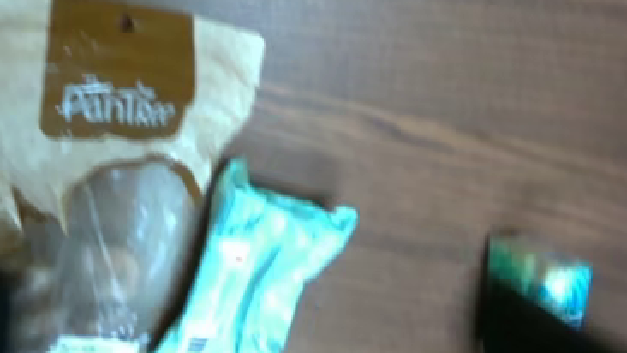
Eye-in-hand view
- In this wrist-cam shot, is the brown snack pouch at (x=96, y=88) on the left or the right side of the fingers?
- left
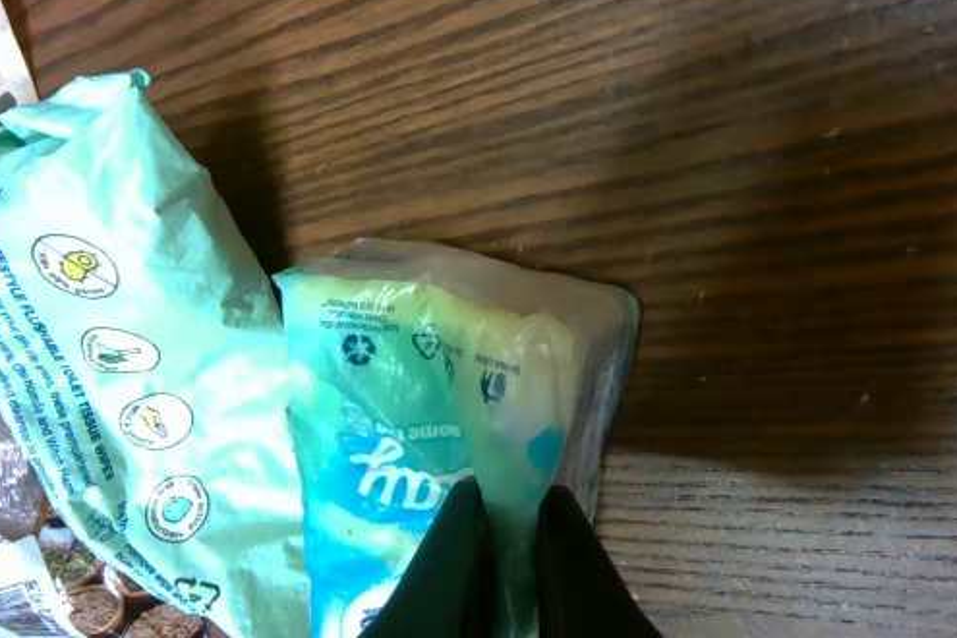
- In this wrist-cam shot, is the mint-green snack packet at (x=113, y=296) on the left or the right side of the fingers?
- left
